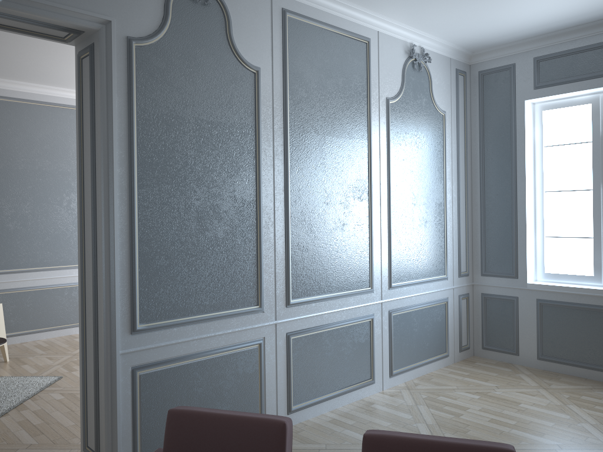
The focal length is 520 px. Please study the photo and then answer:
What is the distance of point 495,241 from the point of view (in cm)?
461

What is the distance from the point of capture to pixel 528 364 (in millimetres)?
4412

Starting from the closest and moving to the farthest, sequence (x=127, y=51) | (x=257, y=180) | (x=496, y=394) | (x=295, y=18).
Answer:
(x=127, y=51), (x=257, y=180), (x=295, y=18), (x=496, y=394)

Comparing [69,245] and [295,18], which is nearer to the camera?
[295,18]

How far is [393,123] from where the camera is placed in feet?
13.0

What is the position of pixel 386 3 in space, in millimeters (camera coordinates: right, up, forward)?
(577, 1456, 3566)

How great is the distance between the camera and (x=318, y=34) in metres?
3.42

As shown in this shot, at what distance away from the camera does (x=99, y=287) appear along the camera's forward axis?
247cm

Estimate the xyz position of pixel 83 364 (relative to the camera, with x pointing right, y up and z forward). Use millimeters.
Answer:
(-1087, -738, 2608)

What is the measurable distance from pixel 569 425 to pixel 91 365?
2798 millimetres

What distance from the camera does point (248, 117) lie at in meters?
3.03

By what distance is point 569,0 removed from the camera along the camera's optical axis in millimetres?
3546

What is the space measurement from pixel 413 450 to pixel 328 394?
77.5 inches

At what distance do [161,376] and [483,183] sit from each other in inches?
130

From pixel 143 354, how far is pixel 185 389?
0.32 meters

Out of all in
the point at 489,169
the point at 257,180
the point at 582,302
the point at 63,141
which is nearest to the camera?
the point at 257,180

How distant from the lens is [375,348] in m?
3.81

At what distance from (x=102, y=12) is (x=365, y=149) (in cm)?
197

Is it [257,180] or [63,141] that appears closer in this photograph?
[257,180]

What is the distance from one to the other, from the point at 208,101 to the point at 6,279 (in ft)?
12.7

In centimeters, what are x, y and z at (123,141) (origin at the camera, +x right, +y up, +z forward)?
(-85, 36, 251)

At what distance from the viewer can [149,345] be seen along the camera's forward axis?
2.59m

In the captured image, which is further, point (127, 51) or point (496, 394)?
point (496, 394)
